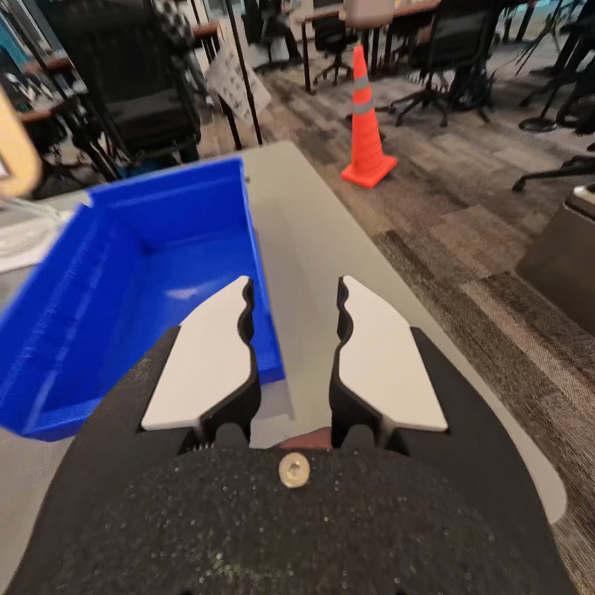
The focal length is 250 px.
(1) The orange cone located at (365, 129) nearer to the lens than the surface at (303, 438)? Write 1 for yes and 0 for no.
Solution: 0
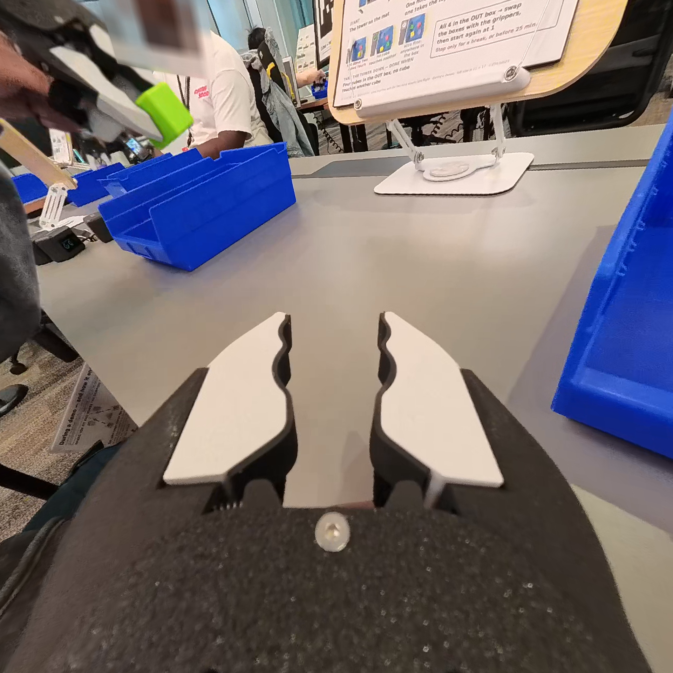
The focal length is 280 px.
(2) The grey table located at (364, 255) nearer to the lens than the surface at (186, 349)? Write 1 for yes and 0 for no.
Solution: 0
